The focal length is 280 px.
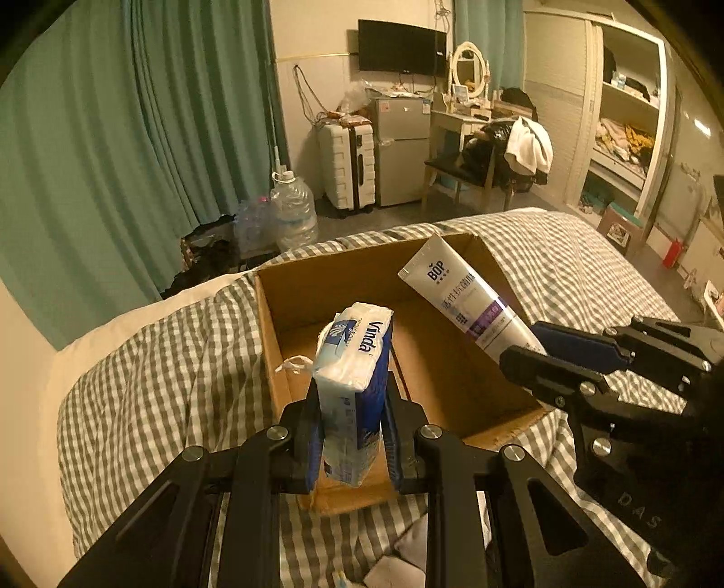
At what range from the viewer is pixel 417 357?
0.954ft

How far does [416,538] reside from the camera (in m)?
0.175

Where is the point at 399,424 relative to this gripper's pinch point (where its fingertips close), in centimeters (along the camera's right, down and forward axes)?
(1.6, 0.3, -4.6)

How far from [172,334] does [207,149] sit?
1.721m

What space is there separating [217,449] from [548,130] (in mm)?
2907

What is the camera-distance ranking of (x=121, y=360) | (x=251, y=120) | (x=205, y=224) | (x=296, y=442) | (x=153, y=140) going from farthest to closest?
(x=205, y=224) > (x=251, y=120) > (x=153, y=140) > (x=121, y=360) > (x=296, y=442)

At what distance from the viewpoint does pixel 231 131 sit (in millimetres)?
1431

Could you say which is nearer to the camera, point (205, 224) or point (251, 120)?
point (251, 120)

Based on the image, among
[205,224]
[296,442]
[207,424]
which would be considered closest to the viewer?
[296,442]

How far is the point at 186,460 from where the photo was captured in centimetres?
6.1

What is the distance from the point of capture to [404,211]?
1836mm

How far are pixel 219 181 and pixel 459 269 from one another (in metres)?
1.983

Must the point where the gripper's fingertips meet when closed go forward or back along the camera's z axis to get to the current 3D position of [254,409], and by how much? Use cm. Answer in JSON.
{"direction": "forward", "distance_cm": 12.5}

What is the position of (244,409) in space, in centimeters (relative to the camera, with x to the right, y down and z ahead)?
(-10.8, 10.1, 25.4)

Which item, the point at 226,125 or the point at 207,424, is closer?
the point at 207,424

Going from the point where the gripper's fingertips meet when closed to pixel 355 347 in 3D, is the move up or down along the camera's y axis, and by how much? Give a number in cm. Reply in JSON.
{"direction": "up", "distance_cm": 2.1}

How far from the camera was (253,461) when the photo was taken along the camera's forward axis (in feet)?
0.211

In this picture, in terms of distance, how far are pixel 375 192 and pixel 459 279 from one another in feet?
5.887

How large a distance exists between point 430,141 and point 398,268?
6.012 feet

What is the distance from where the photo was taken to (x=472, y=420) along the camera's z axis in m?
0.246

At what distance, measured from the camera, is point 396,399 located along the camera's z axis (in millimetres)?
98

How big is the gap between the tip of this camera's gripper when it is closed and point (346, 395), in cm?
4.4

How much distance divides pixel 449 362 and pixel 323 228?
1554 mm

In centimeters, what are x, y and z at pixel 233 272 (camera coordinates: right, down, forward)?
(-64.6, -20.2, 142.8)

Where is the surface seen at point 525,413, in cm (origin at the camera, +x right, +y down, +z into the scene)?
(15.0, 9.1, 19.5)

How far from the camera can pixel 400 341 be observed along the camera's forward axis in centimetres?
30.0
